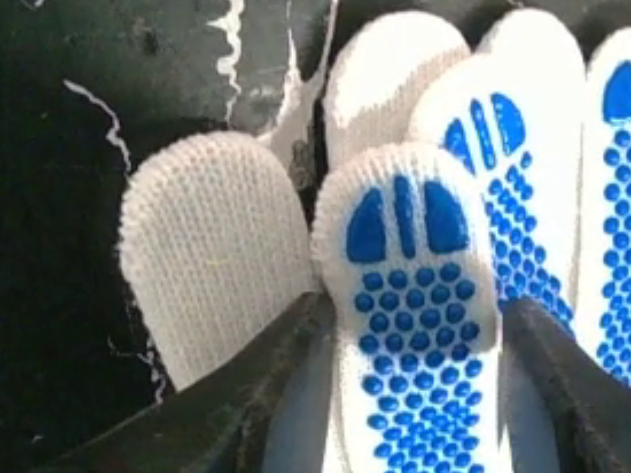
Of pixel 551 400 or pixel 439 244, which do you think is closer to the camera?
pixel 551 400

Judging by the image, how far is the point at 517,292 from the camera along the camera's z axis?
0.524ft

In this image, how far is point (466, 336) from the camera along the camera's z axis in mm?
151

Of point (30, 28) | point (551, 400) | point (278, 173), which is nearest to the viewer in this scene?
point (551, 400)

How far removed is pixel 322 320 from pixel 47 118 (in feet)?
0.162

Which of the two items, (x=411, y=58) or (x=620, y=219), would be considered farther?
(x=620, y=219)

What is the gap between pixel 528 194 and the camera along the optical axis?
157 mm

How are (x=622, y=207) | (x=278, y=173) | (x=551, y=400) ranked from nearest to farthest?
(x=551, y=400)
(x=278, y=173)
(x=622, y=207)

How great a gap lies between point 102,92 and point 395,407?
70 mm

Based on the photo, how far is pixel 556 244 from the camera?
0.165 meters

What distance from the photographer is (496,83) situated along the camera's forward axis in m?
0.146

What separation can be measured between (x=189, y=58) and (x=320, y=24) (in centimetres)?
2.2

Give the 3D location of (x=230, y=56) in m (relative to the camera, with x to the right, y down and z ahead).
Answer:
(-0.012, -0.026, 0.133)

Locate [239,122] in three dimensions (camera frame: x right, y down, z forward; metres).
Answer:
(-0.011, -0.017, 0.137)

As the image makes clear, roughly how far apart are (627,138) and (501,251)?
0.119 ft

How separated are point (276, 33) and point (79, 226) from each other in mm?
40

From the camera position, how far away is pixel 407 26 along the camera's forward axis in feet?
0.460

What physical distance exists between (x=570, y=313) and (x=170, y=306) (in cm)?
7.9

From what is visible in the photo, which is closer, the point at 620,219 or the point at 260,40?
the point at 260,40

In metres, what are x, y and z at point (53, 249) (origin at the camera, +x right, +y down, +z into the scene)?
(-0.036, 0.002, 0.129)

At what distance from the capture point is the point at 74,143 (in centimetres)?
12.5

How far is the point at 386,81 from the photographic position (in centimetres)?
14.1

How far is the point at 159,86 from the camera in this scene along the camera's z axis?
0.128m
